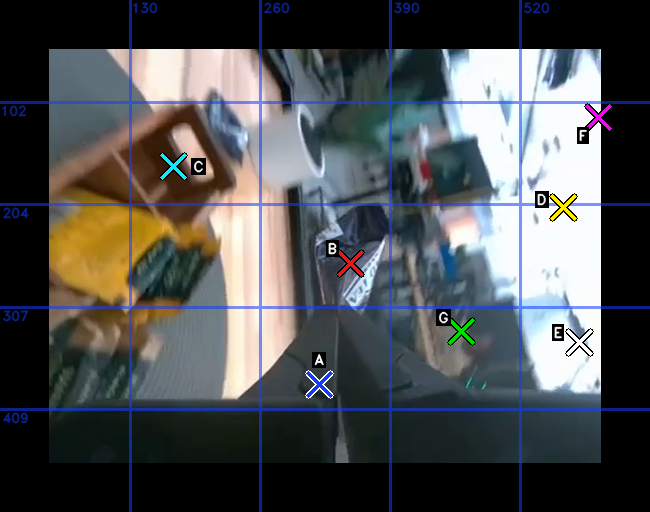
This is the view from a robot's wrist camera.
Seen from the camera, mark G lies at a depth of 294 centimetres.
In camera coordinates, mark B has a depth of 13 centimetres.
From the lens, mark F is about 326 centimetres away.
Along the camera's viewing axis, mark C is 28 centimetres out.
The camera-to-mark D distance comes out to 345 centimetres.
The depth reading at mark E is 322 centimetres.
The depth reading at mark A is 6 centimetres.
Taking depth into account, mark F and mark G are 215 centimetres apart.
